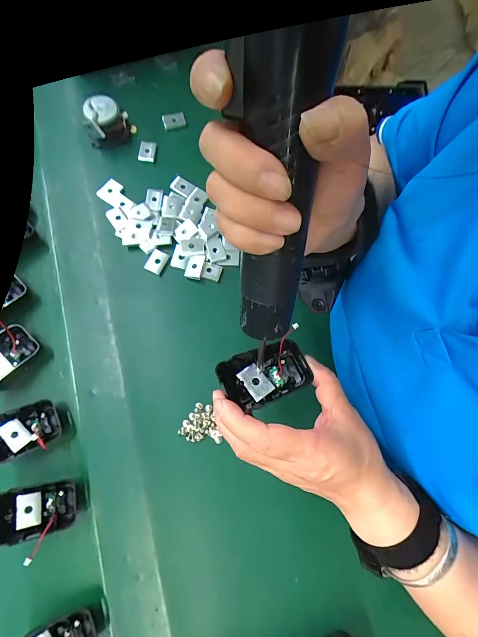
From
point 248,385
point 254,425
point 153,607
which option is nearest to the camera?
point 254,425

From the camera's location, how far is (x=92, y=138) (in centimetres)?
40.3

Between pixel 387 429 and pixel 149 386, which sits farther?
pixel 149 386

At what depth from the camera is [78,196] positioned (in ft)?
1.28

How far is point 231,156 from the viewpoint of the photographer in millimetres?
133

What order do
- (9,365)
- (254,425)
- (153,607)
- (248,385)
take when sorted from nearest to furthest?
1. (254,425)
2. (248,385)
3. (153,607)
4. (9,365)

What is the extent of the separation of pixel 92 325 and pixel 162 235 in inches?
5.11

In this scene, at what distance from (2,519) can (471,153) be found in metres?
0.46

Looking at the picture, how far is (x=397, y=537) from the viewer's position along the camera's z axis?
222 millimetres

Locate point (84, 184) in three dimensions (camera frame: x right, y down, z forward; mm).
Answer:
(-190, -166, 395)

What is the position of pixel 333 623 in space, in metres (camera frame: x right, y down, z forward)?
(0.089, 0.285, 0.299)

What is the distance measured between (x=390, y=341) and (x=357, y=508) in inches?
4.87

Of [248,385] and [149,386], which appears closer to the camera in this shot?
[248,385]

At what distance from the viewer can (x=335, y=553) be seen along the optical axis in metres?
0.31

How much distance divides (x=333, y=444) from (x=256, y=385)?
0.07 meters

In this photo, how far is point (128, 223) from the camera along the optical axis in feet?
1.22

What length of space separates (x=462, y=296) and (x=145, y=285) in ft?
0.99

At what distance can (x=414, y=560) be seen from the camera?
0.735 feet

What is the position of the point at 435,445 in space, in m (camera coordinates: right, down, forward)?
(0.143, 0.092, 0.233)

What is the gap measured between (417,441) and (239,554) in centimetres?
20.8

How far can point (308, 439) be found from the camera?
0.676ft

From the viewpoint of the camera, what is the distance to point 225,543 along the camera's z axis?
0.32m

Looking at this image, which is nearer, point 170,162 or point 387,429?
point 387,429
